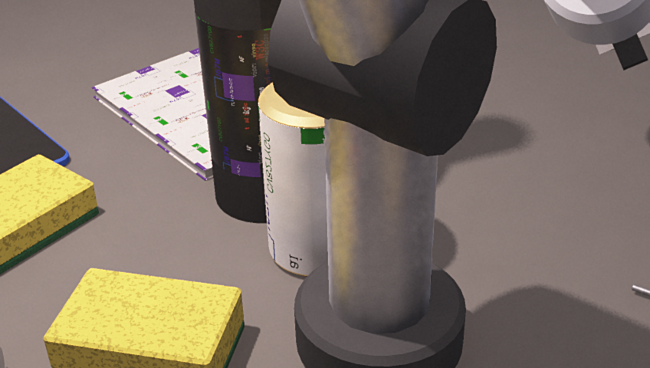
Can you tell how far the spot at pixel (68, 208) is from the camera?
About 65.0 cm
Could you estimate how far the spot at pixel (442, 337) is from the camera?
About 51.7 cm
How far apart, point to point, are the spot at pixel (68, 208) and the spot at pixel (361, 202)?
About 26.6 cm
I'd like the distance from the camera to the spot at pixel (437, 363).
About 51.8 cm
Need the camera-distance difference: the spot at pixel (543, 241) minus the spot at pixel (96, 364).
About 10.9 cm
